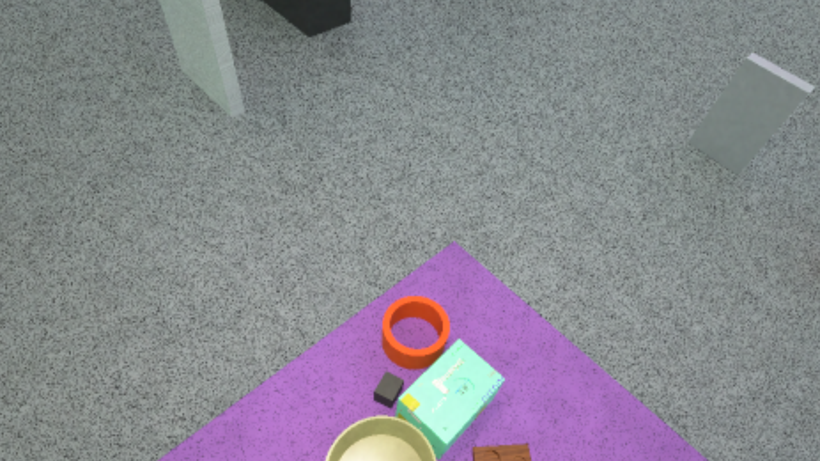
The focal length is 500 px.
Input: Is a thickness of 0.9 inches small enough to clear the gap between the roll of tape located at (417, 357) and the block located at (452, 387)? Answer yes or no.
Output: No.
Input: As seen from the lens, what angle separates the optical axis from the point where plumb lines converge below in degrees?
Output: Approx. 39 degrees.
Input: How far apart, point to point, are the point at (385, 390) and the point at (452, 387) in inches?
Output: Approx. 3.7 inches.
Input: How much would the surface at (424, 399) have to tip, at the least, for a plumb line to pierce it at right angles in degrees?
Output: Approx. 0 degrees.
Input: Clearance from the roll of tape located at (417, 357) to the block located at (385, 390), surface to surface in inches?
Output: Approx. 1.1 inches.
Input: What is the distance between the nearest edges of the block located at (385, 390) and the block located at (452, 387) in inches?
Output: Approx. 0.5 inches.
